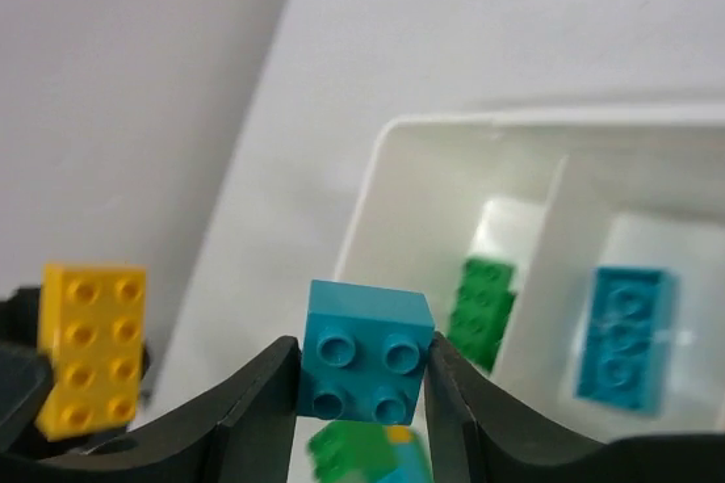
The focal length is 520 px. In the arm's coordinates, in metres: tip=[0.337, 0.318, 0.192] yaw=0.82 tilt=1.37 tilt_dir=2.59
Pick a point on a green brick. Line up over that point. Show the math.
Green brick: pixel (352, 452)
Going straight down, the gripper lands at: (582, 402)
Error right in the picture ≈ -0.123 m
Error up in the picture ≈ -0.015 m
Picture right, in the arm's axes = (cos(yaw), sin(yaw)) = (cos(0.82), sin(0.82)) = (0.682, 0.731)
Picture up, in the arm's axes = (-sin(yaw), cos(yaw)) = (-0.731, 0.682)
Move = error right × picture right + error up × picture up = -0.123 × (0.682, 0.731) + (-0.015) × (-0.731, 0.682) = (-0.073, -0.100) m
Target = tip + move = (0.337, 0.318) + (-0.073, -0.100) = (0.264, 0.218) m
Distance to move = √((-0.073)² + (-0.100)²) = 0.124 m
Lined up before the move (within 0.02 m)? 0.124 ≥ 0.02, so no
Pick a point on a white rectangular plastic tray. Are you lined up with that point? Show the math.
White rectangular plastic tray: pixel (565, 192)
Going straight down, the gripper lands at: (582, 402)
Error right in the picture ≈ 0.026 m, ignoring height (the point only appears left of the landing spot because of the viewpoint)
Error up in the picture ≈ 0.085 m
Picture right, in the arm's axes = (cos(yaw), sin(yaw)) = (cos(0.82), sin(0.82)) = (0.682, 0.731)
Picture up, in the arm's axes = (-sin(yaw), cos(yaw)) = (-0.731, 0.682)
Move = error right × picture right + error up × picture up = 0.026 × (0.682, 0.731) + 0.085 × (-0.731, 0.682) = (-0.044, 0.077) m
Target = tip + move = (0.337, 0.318) + (-0.044, 0.077) = (0.293, 0.395) m
Distance to move = √((-0.044)² + 0.077²) = 0.089 m
Lined up (within 0.02 m)? 0.089 ≥ 0.02, so no
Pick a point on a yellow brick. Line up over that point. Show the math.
Yellow brick: pixel (92, 303)
Going straight down, the gripper lands at: (582, 402)
Error right in the picture ≈ -0.092 m
Error up in the picture ≈ 0.026 m
Picture right, in the arm's axes = (cos(yaw), sin(yaw)) = (cos(0.82), sin(0.82)) = (0.682, 0.731)
Picture up, in the arm's axes = (-sin(yaw), cos(yaw)) = (-0.731, 0.682)
Move = error right × picture right + error up × picture up = -0.092 × (0.682, 0.731) + 0.026 × (-0.731, 0.682) = (-0.082, -0.050) m
Target = tip + move = (0.337, 0.318) + (-0.082, -0.050) = (0.255, 0.268) m
Distance to move = √((-0.082)² + (-0.050)²) = 0.096 m
Lined up before the move (within 0.02 m)? 0.096 ≥ 0.02, so no
